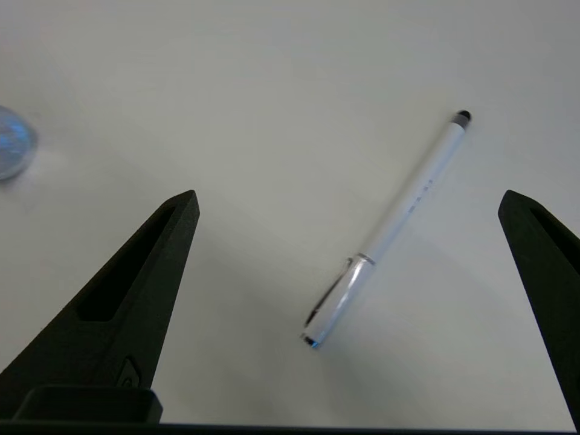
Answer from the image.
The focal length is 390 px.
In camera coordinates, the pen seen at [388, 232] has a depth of 203 millimetres.
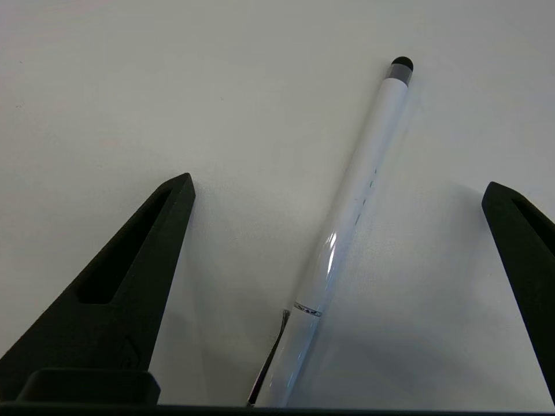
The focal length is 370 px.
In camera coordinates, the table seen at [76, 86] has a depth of 140 millimetres.
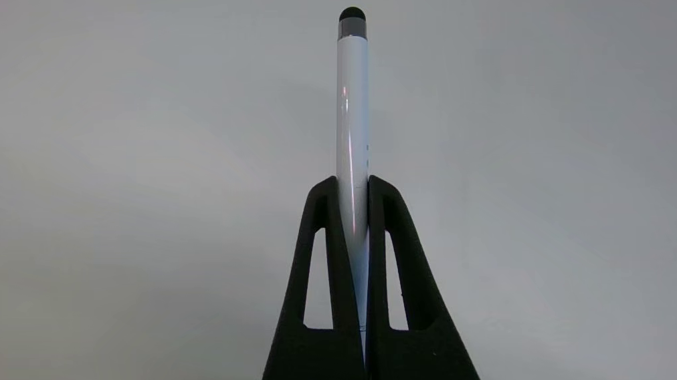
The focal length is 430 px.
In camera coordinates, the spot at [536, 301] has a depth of 179 millimetres.
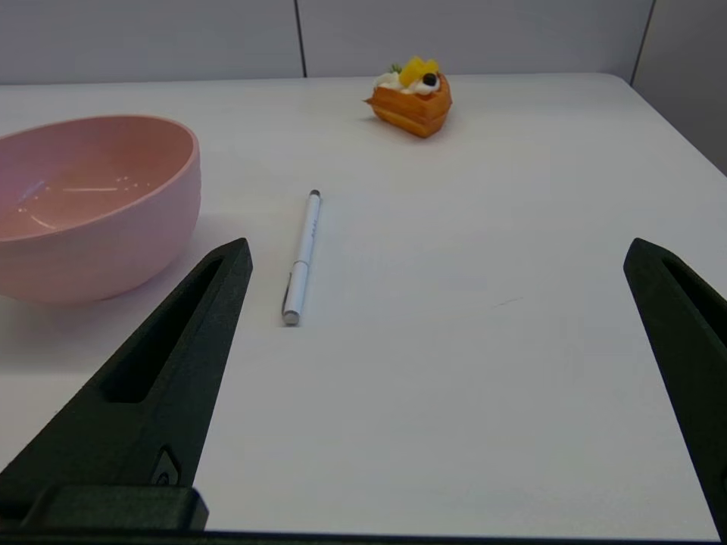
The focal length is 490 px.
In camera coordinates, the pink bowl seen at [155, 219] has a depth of 261 millimetres.
